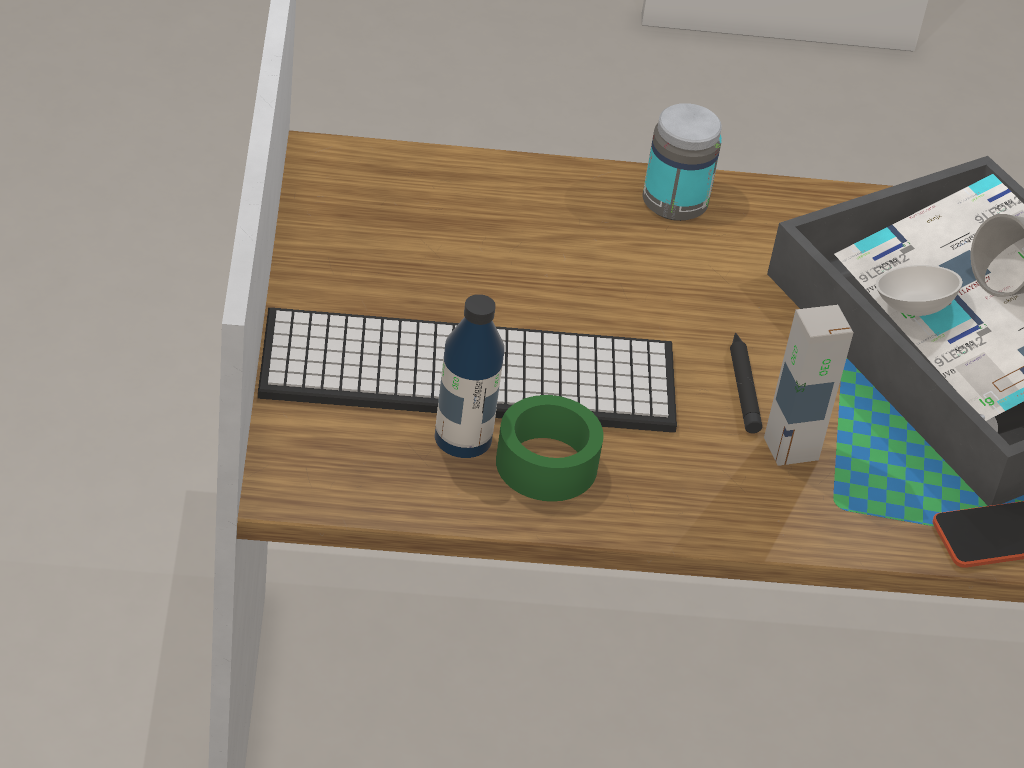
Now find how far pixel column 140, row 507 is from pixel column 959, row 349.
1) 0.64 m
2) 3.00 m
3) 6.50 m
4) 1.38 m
4
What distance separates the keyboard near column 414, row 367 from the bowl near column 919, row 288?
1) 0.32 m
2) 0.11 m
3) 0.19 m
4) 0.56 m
4
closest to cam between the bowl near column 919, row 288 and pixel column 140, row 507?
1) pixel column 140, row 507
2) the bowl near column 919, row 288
2
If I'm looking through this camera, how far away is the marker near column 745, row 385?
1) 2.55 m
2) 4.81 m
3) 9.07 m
1
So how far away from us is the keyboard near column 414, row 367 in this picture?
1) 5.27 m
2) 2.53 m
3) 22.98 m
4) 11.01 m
2
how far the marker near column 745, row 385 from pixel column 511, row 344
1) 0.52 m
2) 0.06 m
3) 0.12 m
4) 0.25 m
4
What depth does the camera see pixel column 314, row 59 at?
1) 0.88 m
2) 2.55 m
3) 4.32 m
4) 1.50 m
3
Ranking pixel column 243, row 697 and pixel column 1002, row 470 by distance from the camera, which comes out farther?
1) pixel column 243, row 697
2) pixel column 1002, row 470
1
